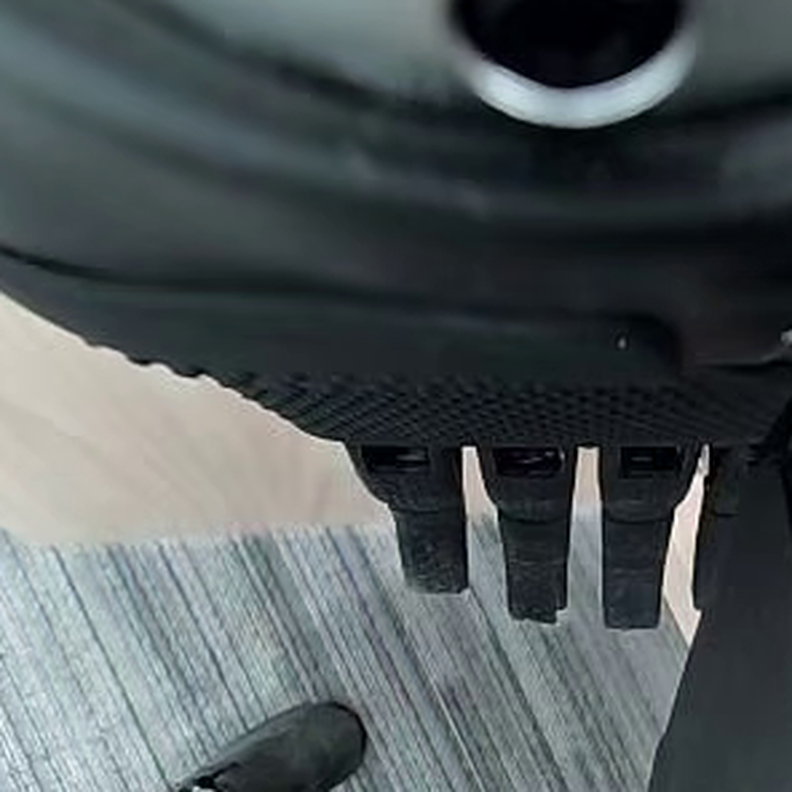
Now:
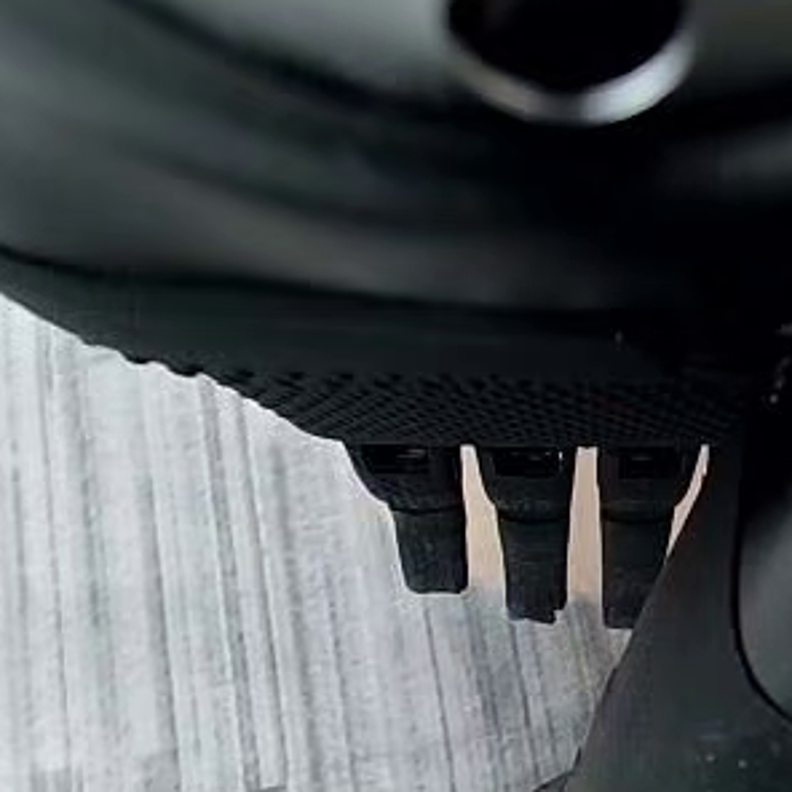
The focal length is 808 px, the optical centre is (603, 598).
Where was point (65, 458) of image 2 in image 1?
out of view
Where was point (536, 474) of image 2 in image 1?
on the gripper
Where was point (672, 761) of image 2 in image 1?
on the gripper
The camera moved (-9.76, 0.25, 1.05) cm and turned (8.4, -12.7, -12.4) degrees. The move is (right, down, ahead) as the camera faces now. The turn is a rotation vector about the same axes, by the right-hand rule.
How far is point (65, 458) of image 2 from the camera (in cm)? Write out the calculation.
In image 1: out of view, so can't triangulate
Depth by eye ≈ 62.1 cm
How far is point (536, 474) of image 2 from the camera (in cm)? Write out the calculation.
In image 1: it moves with the camera, so can't triangulate
Depth by eye ≈ 12.9 cm
